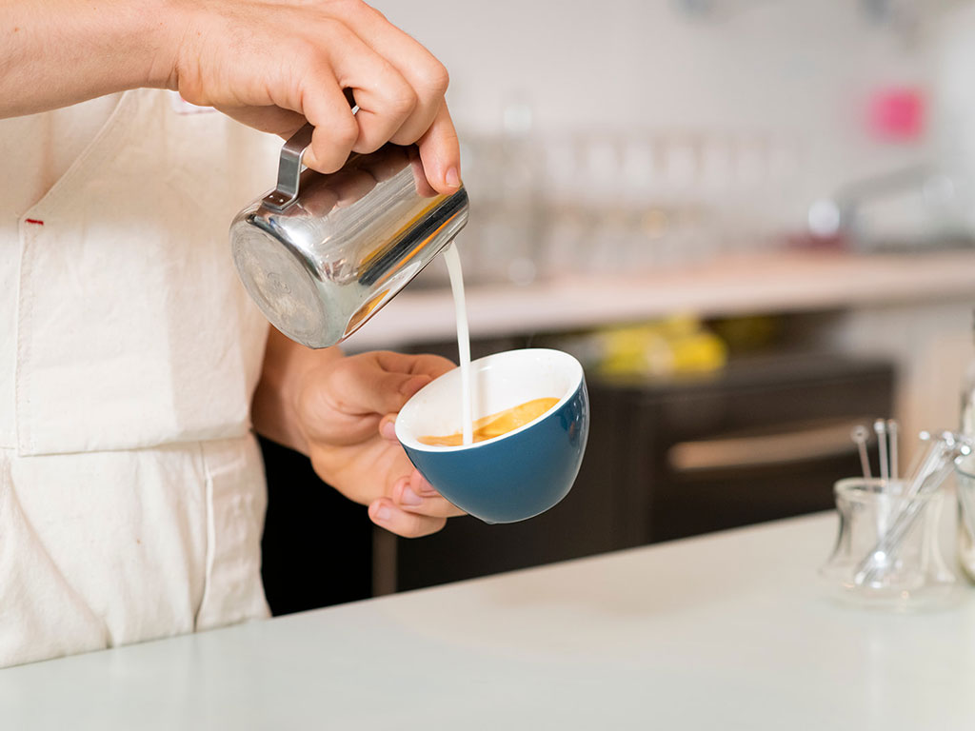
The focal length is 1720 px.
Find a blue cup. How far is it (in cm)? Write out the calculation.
Location: (511, 454)
Opposite edges: (417, 468), (586, 400)
Span in the image = √((586 - 417)² + (468 - 400)²) = 182 px
Real span ≈ 8.4 cm
Depth = focal length · real span / span in the image = 1720 · 8.4 / 182 = 79.4 cm
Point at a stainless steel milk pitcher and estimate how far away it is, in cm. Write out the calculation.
Location: (339, 240)
Opposite edges: (248, 290), (462, 187)
Span in the image = √((462 - 248)² + (290 - 187)²) = 237 px
Real span ≈ 10.4 cm
Depth = focal length · real span / span in the image = 1720 · 10.4 / 237 = 75.5 cm
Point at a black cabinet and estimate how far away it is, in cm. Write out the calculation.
Location: (614, 491)
Opposite edges: (268, 569), (887, 404)
Span in the image = √((887 - 268)² + (569 - 404)²) = 641 px
Real span ≈ 70.0 cm
Depth = focal length · real span / span in the image = 1720 · 70.0 / 641 = 187.8 cm
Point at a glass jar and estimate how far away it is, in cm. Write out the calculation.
Location: (887, 546)
Opposite edges: (858, 478), (914, 608)
Span in the image = √((914 - 858)² + (608 - 478)²) = 142 px
Real span ≈ 7.6 cm
Depth = focal length · real span / span in the image = 1720 · 7.6 / 142 = 92.1 cm
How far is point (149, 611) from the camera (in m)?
0.930
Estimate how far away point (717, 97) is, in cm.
243.8
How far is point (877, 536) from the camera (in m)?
0.925
